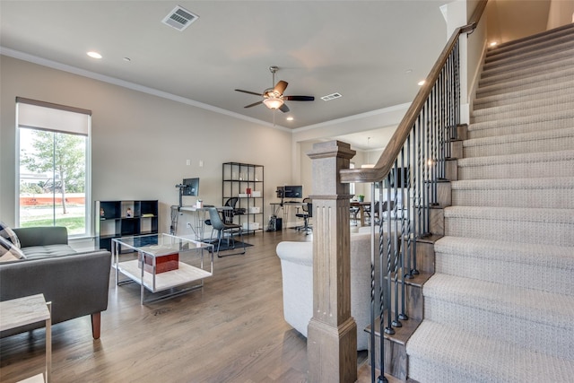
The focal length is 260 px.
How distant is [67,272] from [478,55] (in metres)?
4.80

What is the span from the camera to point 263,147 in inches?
292

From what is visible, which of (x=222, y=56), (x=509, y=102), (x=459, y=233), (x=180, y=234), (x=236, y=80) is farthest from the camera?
(x=180, y=234)

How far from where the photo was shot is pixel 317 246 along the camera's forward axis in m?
1.19

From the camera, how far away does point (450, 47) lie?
232cm

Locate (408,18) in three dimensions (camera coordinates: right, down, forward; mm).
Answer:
(1423, -2026, 3080)

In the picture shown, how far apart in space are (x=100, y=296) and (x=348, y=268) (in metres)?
1.83

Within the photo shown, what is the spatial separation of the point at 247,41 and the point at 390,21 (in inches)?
70.3

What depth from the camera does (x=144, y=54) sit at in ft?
12.5

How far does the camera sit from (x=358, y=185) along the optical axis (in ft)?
40.0

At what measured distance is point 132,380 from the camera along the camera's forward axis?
1491 millimetres

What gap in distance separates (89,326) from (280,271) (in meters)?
2.05

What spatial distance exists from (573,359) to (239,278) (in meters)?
2.81

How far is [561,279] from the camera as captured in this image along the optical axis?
126 centimetres

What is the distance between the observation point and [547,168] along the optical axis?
1787 mm

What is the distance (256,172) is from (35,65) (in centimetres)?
470

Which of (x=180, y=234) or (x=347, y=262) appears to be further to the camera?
(x=180, y=234)

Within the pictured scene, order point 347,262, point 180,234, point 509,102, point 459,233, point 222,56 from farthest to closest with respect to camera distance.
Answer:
point 180,234 → point 222,56 → point 509,102 → point 459,233 → point 347,262

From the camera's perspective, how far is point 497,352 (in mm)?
1104

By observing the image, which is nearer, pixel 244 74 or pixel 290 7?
pixel 290 7

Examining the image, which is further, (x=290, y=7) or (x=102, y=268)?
(x=290, y=7)

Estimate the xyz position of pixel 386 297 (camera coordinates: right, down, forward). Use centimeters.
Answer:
(52, 56, 139)

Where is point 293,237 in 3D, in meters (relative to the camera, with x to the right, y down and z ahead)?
(0.16, 1.09, 6.28)
